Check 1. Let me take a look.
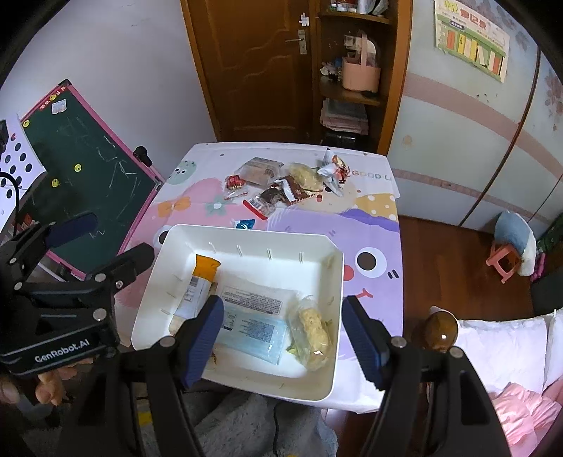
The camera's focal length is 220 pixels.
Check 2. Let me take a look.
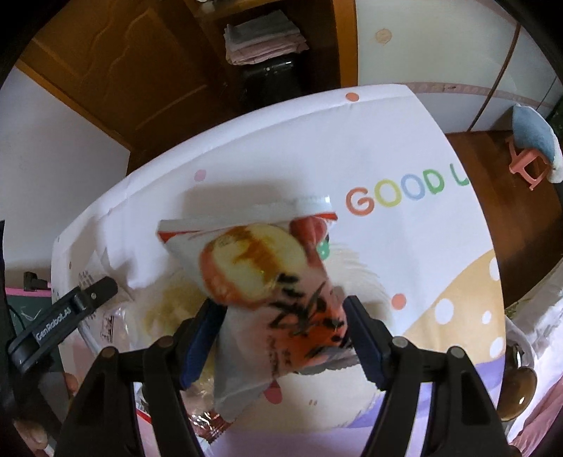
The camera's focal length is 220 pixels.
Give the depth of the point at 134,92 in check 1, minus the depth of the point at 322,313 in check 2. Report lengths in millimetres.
647 millimeters
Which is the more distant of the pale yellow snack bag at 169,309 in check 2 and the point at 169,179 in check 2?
the point at 169,179 in check 2
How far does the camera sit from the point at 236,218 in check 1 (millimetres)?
474 millimeters
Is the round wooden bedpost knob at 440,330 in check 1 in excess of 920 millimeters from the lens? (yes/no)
no
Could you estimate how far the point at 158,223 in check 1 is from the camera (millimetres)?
492 millimeters
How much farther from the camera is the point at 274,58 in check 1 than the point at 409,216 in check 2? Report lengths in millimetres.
920 millimeters
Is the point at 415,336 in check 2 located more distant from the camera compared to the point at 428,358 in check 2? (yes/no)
yes
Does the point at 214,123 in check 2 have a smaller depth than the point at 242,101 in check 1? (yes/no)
yes
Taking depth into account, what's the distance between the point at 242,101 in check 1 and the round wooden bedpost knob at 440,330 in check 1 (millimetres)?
1772 millimeters
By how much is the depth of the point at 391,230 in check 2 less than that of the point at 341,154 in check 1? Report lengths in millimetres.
448 millimeters
